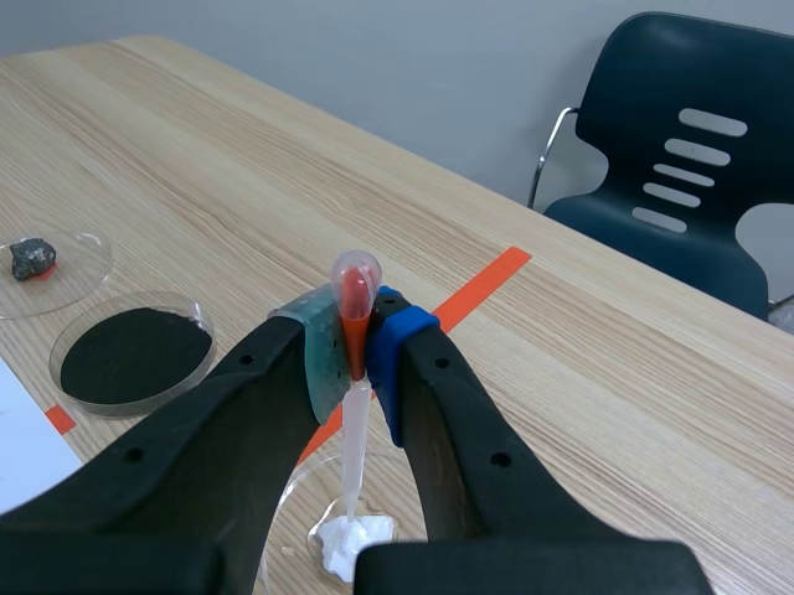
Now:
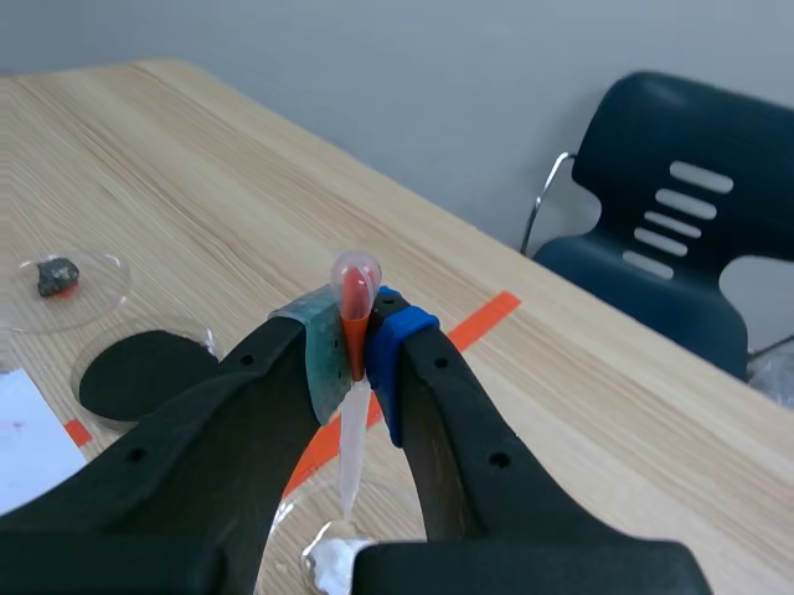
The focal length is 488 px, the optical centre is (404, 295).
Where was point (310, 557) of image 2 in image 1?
[318, 536]
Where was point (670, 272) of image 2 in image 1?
[683, 225]
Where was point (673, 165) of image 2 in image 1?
[682, 113]
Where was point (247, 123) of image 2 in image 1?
[231, 93]
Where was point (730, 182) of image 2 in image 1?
[743, 127]
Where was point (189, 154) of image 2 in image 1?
[170, 127]
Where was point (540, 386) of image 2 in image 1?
[557, 342]
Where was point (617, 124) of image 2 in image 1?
[620, 73]
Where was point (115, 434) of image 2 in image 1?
[101, 420]
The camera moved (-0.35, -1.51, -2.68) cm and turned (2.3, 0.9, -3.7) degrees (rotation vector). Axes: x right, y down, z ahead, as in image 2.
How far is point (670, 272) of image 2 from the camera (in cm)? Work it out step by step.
Same point in image 1: (683, 225)
Lens distortion: small
Without the rotation = (683, 225) rotated by (-2.3, -0.9, 3.7) degrees = (675, 263)
Parallax in y = 263 - 272 = -9 px, too small to triangulate
Depth ≈ 103.6 cm
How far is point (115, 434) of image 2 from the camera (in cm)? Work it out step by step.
Same point in image 1: (101, 420)
Lens distortion: small
Without the rotation = (101, 420) rotated by (-2.3, -0.9, 3.7) degrees = (79, 422)
Parallax in x = 79 - 115 = -36 px
Pixels from centre = 79 - 404 = -325 px
Depth = (focal length × move right - pixels from centre × move ahead) / parallax = (488 × (-0.35) - (-325) × (-2.68)) / (-36) = (-170.8 - 871) / (-36) = -1041.8 / (-36) = 28.9 cm
